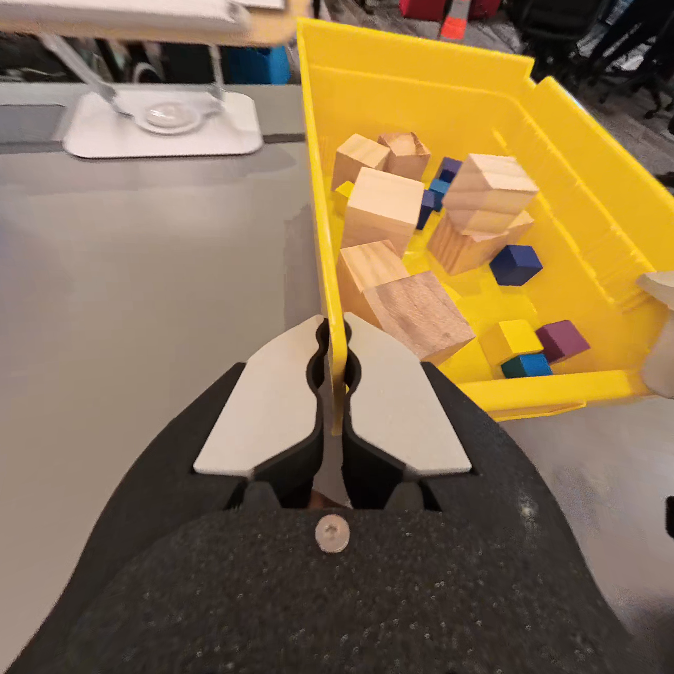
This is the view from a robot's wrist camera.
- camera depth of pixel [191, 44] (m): 1.101
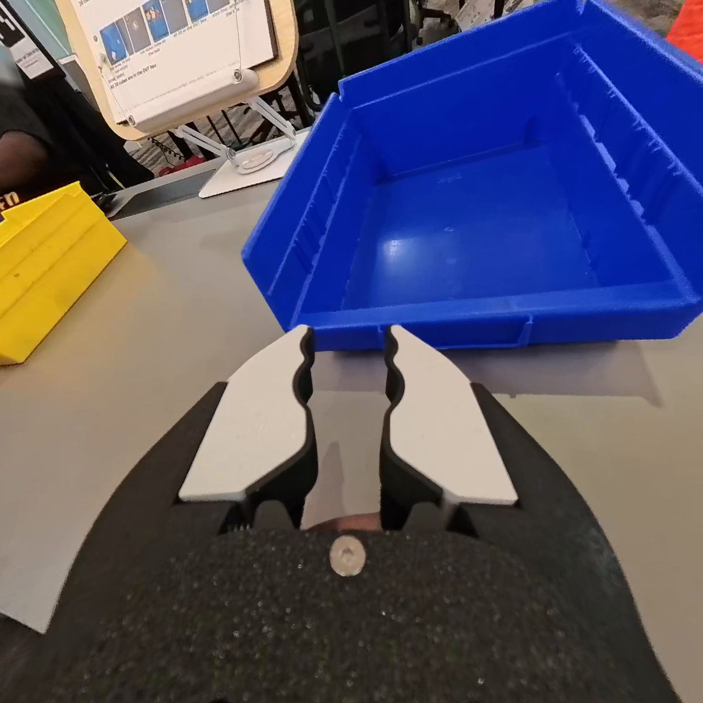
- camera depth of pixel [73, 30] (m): 0.413
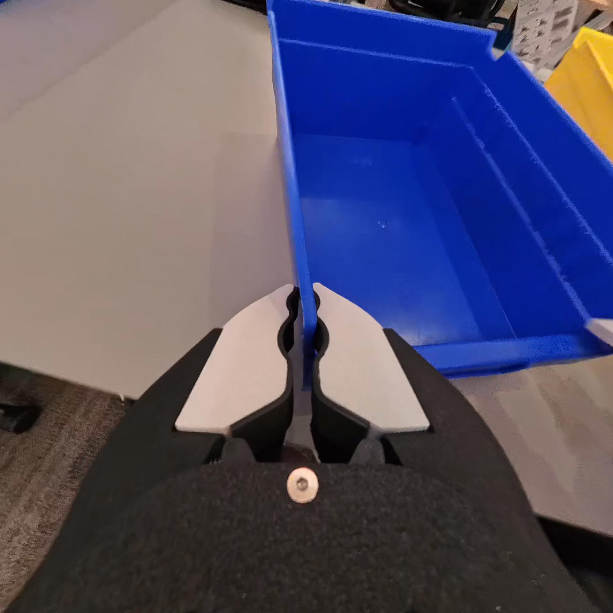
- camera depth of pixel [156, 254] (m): 0.204
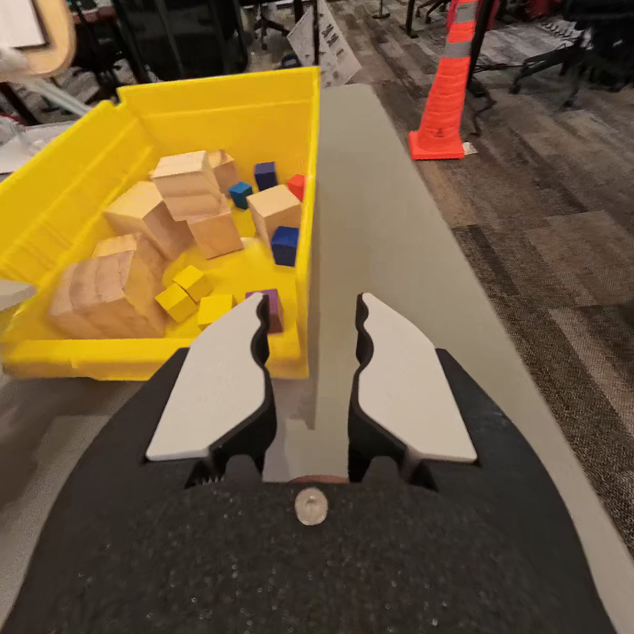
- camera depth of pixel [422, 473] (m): 0.062
